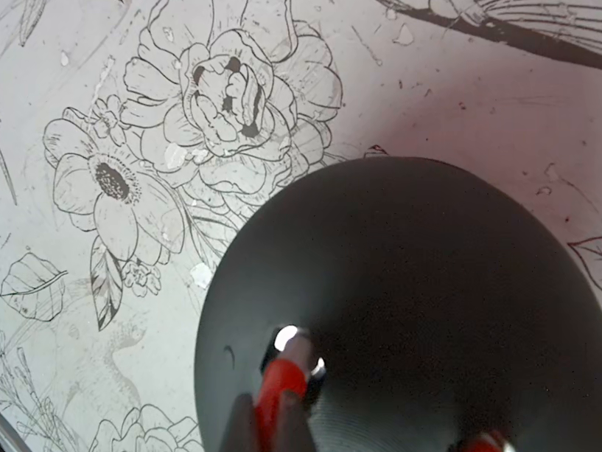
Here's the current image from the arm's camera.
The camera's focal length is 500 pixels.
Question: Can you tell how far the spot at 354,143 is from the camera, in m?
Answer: The camera is 0.210 metres from the spot at 354,143.

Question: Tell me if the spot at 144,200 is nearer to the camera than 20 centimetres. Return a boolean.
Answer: false

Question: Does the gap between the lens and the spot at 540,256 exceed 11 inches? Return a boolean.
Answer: false

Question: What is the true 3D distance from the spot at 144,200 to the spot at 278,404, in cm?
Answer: My estimate is 18.0 centimetres.

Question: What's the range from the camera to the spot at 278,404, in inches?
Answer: It's about 3.7 inches away.

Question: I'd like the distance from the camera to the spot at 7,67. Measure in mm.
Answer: 258 millimetres, roughly.

